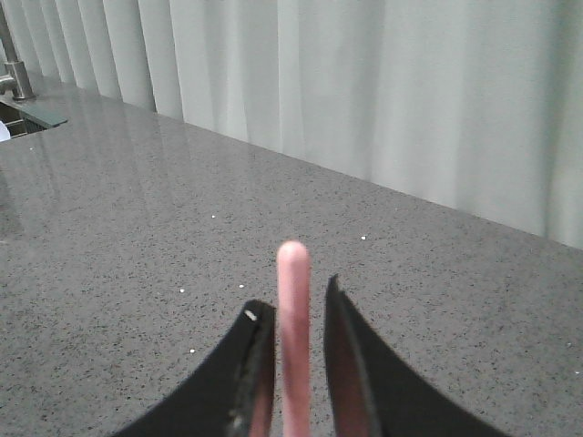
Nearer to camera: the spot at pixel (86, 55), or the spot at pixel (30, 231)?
the spot at pixel (30, 231)
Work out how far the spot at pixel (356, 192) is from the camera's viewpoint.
66.5 cm
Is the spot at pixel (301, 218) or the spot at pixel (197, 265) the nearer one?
the spot at pixel (197, 265)
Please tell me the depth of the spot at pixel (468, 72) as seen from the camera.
53.3 cm
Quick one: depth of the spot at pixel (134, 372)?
38.3 cm
